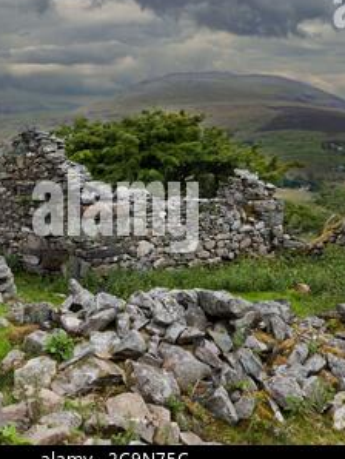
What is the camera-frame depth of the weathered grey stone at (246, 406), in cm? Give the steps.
Edge pixels: (244, 394), (244, 420)
Physical span parallel to the image plane ~ 31.0 cm
Span in pixels = 420 - 394 = 26 px
Focal length ~ 590 px
Distance from the camera = focal length * physical span / span in pixels = 590 * 31.0 / 26 = 703.5 cm
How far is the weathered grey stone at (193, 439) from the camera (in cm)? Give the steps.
Edge pixels: (180, 442), (204, 442)
Physical span parallel to the image plane ~ 26.6 cm
Span in pixels = 204 - 180 = 24 px
Distance from the camera = focal length * physical span / span in pixels = 590 * 26.6 / 24 = 653.9 cm
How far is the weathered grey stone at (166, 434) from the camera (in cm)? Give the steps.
Edge pixels: (154, 433), (180, 432)
Physical span parallel to the image plane ~ 28.0 cm
Span in pixels = sqrt((180 - 154)**2 + (433 - 432)**2) = 26 px
Distance from the camera = focal length * physical span / span in pixels = 590 * 28.0 / 26 = 635.4 cm
